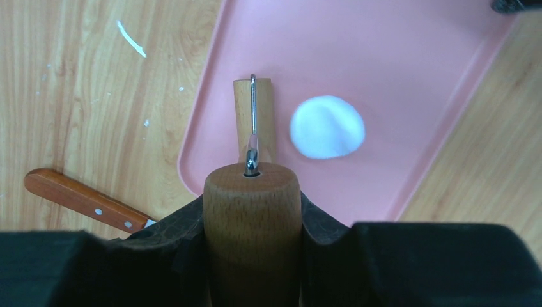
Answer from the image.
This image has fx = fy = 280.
### If the box drawn around the dough is expanded until it covers the wooden handle too, which vertical edge of the box stays where it was, the left or right one?
right

### In the picture, if the dough slid a little to the left, would the sideways gap between the dough and the wooden handle widen?
no

### Starting a slow upward pan at the bottom of the picture, which would a viewer see before the other: the dough or the wooden handle?
the wooden handle

